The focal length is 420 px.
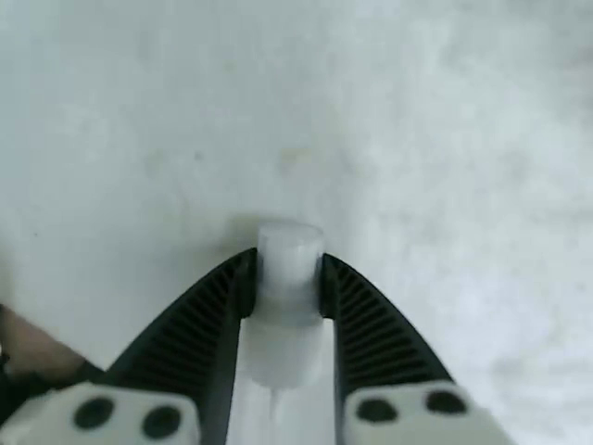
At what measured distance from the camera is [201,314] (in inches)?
4.08

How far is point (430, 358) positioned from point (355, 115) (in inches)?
2.41

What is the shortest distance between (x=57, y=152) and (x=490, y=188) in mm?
120

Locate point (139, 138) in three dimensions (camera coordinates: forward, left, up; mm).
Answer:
(116, 46, 23)

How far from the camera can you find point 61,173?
12.2cm

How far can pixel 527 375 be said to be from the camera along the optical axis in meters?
0.13

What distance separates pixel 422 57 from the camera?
0.10 m

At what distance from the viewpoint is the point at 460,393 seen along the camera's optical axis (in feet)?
0.26

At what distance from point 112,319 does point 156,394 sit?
68 millimetres

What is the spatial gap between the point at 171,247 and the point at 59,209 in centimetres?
3.5

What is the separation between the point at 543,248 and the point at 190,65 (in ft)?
0.35

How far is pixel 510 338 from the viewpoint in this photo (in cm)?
12.4

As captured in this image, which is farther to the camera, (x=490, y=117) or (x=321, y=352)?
(x=321, y=352)

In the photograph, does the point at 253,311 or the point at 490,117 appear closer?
the point at 490,117

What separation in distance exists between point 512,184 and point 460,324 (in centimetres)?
4.4

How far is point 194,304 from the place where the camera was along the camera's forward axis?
0.349 ft

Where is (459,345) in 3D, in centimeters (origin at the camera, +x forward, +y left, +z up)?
(12.6, -4.6, -3.7)

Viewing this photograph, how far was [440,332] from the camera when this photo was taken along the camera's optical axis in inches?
4.94

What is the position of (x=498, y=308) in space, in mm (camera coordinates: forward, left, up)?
(121, -55, -25)

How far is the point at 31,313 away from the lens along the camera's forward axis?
0.458 feet

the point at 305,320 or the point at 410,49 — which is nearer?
the point at 410,49
